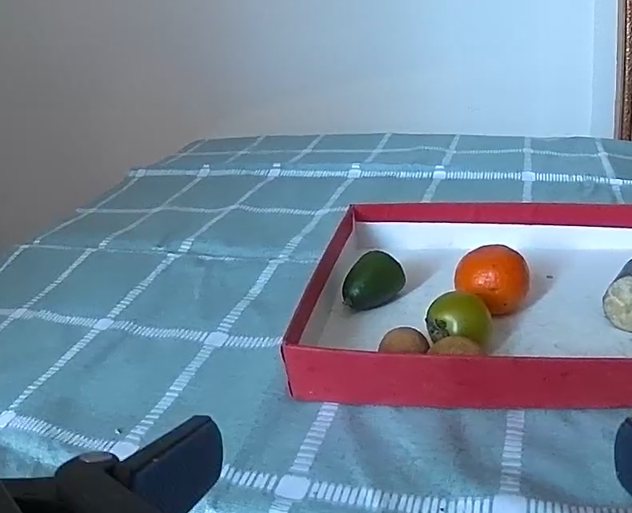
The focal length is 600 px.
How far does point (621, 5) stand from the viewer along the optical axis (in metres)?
0.762

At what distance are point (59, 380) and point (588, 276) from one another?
33.7 centimetres

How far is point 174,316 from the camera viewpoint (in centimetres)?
38.3

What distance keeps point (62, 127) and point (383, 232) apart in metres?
0.775

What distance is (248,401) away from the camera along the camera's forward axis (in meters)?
0.293

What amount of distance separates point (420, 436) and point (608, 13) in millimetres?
830

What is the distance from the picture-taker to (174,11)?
895mm

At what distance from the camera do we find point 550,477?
21.9 cm

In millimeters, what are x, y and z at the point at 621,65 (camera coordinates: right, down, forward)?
(458, -303, 797)

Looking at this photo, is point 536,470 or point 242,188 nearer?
point 536,470

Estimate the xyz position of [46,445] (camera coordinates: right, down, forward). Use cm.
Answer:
(-14.1, 9.3, 27.1)

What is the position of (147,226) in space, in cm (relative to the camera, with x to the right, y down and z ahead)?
(-15.6, -2.8, 53.6)

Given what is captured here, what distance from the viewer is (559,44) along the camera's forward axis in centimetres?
87.4

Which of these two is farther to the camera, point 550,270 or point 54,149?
point 54,149

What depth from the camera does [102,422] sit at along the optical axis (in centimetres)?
28.7

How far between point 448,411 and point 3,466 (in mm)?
225

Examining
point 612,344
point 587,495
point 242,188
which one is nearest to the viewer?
point 587,495

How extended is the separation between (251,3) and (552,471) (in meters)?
0.851

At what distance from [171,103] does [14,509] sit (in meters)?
0.947

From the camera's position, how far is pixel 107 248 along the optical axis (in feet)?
1.629

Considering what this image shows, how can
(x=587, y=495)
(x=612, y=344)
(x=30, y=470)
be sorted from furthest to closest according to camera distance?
(x=612, y=344), (x=30, y=470), (x=587, y=495)

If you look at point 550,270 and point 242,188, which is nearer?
point 550,270

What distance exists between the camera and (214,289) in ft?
1.342
